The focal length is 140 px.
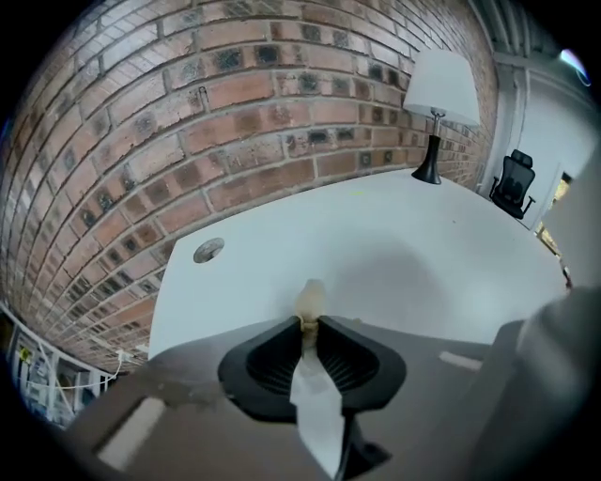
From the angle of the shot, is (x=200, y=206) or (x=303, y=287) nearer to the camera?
(x=303, y=287)

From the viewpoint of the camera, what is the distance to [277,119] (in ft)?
0.692

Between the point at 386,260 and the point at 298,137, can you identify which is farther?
the point at 298,137

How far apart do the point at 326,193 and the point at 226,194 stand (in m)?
0.210

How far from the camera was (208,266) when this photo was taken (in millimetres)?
182

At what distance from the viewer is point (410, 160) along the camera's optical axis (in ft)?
1.341

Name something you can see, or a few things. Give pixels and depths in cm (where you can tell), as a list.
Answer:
- black office chair (513, 183)
- white bench (423, 244): 16.3 cm
- small crumpled tissue (311, 299)

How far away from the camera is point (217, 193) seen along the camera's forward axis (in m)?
0.246

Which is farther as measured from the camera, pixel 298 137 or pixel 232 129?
pixel 298 137

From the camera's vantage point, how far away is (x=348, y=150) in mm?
307

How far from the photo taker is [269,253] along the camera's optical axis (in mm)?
188

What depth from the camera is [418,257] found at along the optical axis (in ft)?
0.489

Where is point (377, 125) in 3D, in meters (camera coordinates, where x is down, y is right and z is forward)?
(-0.319, 0.191, 0.287)

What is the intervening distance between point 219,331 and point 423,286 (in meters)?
0.216

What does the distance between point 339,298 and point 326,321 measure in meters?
0.041

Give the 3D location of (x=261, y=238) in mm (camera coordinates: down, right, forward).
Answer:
(-11, -67, 213)

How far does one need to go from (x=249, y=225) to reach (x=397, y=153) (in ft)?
1.641

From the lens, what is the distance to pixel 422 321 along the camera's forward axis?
98 millimetres
